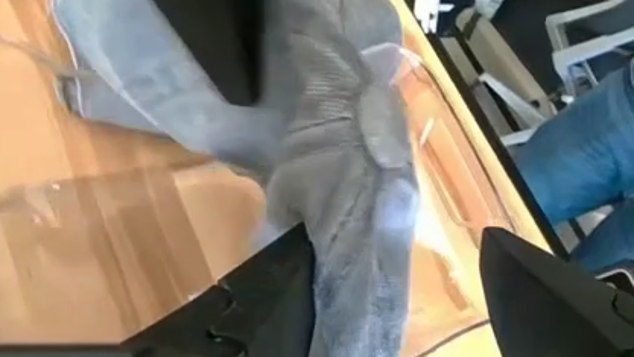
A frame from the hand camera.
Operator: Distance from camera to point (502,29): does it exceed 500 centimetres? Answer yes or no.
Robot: no
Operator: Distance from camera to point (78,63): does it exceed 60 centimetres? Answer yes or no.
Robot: no
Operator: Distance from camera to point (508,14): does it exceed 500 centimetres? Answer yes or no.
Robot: no
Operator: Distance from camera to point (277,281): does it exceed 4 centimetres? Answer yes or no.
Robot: yes
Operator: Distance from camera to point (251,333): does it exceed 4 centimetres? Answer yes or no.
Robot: yes
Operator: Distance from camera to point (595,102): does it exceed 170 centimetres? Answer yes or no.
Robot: no
